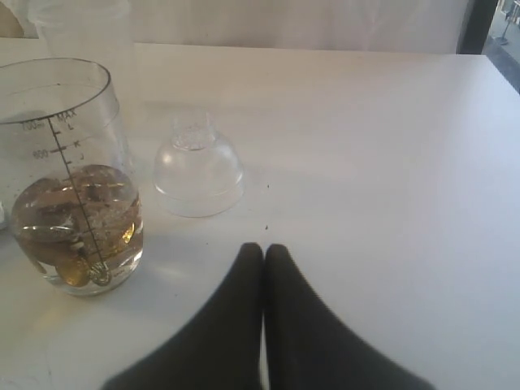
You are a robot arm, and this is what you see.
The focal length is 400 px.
Is the cap less than 5.9 inches from the gripper's fingertips? Yes or no?
no

